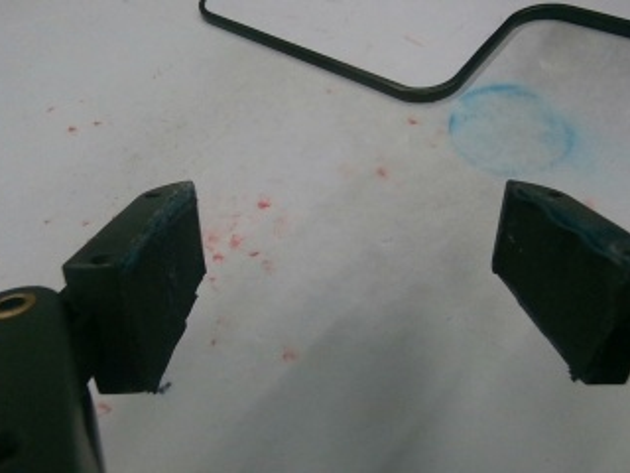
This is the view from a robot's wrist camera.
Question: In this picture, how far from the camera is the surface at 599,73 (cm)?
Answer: about 17.0 centimetres

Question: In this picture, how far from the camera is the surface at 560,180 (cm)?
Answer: about 14.7 centimetres

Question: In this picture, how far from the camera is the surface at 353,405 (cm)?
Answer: about 11.8 centimetres

